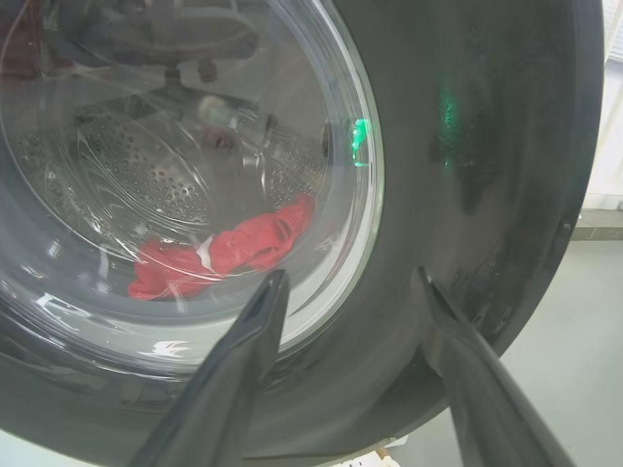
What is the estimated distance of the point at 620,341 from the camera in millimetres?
740

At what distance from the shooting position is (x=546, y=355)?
0.704m

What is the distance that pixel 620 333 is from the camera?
76.8cm

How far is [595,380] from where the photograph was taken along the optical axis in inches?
24.57

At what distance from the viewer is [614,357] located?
0.689 meters

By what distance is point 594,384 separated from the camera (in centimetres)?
61.4

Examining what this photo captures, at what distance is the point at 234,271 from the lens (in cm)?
35.5

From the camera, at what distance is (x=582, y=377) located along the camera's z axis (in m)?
0.635

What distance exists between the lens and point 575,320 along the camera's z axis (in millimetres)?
826
